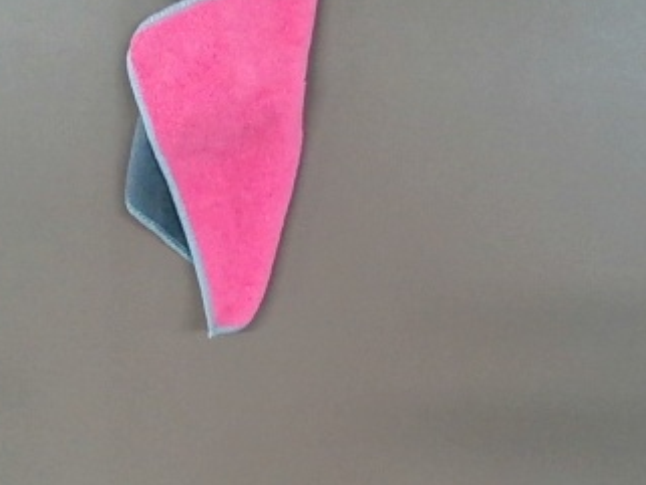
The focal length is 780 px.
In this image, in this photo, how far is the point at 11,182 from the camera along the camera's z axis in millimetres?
561

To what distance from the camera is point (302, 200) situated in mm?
575

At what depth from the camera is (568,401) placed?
61.3cm

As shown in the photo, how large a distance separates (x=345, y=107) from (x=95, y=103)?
0.178m

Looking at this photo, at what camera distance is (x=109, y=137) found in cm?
56.0

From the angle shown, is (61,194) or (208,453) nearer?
(61,194)

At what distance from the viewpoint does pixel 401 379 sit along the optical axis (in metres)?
0.603

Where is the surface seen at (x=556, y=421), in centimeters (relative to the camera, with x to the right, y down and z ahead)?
(18.2, 14.1, 61.6)

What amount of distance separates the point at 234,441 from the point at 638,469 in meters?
0.323

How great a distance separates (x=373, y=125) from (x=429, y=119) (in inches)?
1.58

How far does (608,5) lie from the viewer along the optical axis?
56.3 cm

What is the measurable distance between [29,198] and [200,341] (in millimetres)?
166

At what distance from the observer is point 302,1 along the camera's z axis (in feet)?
1.776

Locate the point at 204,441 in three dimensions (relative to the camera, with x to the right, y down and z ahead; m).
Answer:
(-0.094, 0.158, 0.604)

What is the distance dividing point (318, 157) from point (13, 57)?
22.9 cm

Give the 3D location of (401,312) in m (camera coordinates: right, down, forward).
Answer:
(0.058, 0.054, 0.593)

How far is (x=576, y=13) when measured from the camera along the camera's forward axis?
1.844ft

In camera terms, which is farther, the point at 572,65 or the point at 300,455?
the point at 300,455

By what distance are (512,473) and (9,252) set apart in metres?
0.429

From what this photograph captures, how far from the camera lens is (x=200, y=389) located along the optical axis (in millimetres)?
596

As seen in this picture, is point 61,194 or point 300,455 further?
point 300,455
